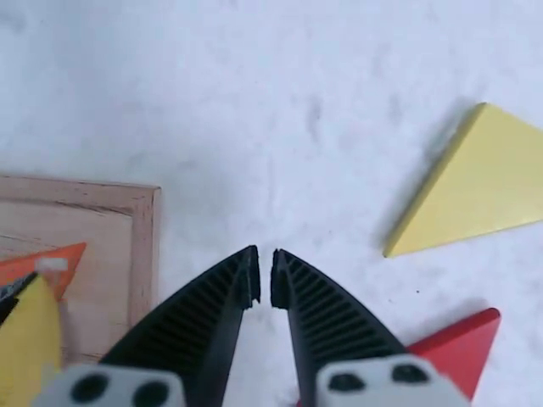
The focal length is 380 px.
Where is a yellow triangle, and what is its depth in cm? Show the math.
Pixel: (484, 188)
Edge pixels: (432, 173), (514, 226)
Size in the image = √((514 - 432)² + (226 - 173)²) = 98 px
True size ≈ 3.7 cm
Distance = focal length × true size / size in the image = 380 × 3.7 / 98 = 14.3 cm
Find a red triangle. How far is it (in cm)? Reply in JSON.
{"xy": [459, 349], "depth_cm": 15.8}
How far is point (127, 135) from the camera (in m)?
0.17
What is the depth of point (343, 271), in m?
0.17
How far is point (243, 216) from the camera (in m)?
0.17
